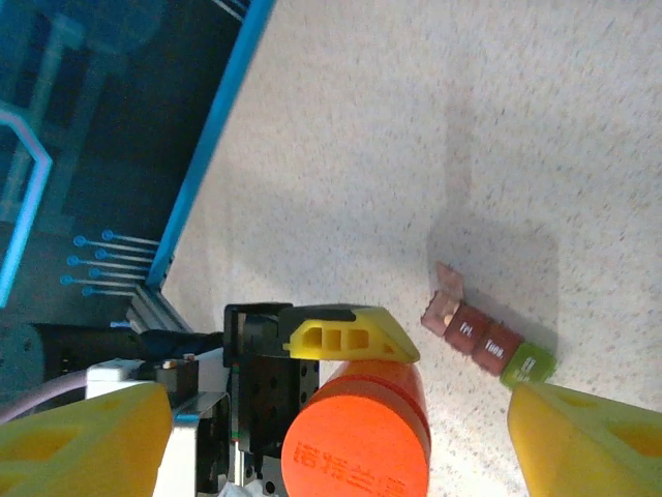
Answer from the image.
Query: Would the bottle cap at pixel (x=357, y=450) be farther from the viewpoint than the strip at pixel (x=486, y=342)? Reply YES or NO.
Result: NO
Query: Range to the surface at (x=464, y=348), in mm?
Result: 353mm
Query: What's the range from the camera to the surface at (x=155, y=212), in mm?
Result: 737mm
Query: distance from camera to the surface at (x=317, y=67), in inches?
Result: 21.9in
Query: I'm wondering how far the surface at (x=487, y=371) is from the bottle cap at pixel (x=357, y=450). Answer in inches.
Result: 9.5in
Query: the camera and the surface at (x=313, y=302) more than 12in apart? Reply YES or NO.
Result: YES
